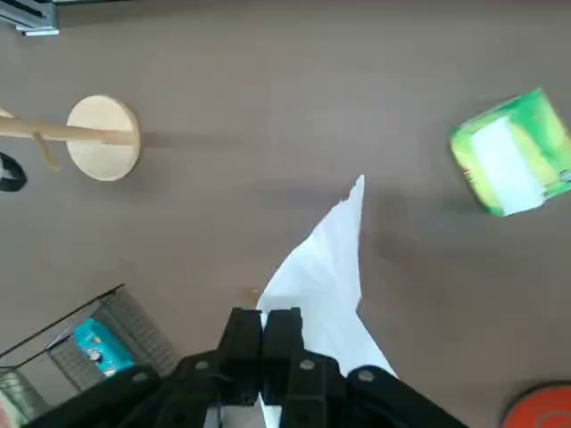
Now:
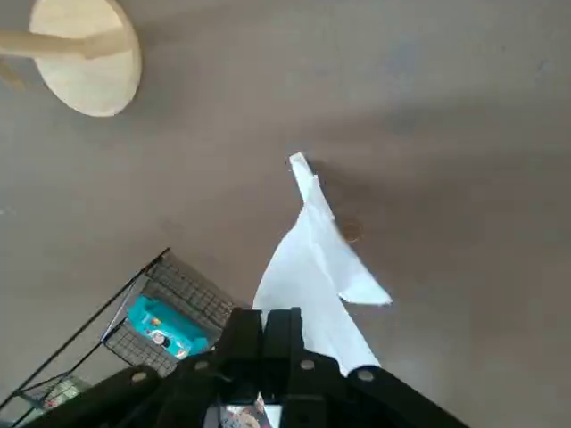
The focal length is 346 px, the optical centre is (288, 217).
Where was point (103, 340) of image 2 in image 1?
[49, 348]
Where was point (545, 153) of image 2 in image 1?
[381, 274]
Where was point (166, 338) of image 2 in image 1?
[101, 356]
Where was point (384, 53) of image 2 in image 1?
[292, 189]
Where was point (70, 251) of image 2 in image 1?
[44, 270]
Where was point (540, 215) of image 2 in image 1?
[377, 314]
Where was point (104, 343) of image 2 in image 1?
[48, 351]
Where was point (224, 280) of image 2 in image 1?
[159, 317]
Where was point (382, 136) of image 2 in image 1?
[284, 240]
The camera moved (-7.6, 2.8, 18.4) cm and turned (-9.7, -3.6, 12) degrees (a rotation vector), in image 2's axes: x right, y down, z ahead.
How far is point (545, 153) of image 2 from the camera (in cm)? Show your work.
Match in image 1: (381, 274)
Lens distortion: small
Corrected for the turn = (381, 274) rotated by (9.7, 3.6, -12) degrees = (408, 193)
Disparity in x = 408 - 545 = -137 px
Pixels from centre = 408 - 288 = 120 px
Depth = (focal length * move right - pixels from centre * move ahead) / disparity = (346 * (-7.6) - 120 * 18.4) / (-137) = (-2629.6 - 2208) / (-137) = -4837.6 / (-137) = 35.3 cm
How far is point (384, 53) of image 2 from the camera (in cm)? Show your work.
Match in image 1: (292, 189)
Lens distortion: small
Corrected for the turn = (292, 189) rotated by (9.7, 3.6, -12) degrees = (302, 126)
Disparity in x = 302 - 384 = -82 px
Pixels from centre = 302 - 288 = 14 px
Depth = (focal length * move right - pixels from centre * move ahead) / disparity = (346 * (-7.6) - 14 * 18.4) / (-82) = (-2629.6 - 257.6) / (-82) = -2887.2 / (-82) = 35.2 cm
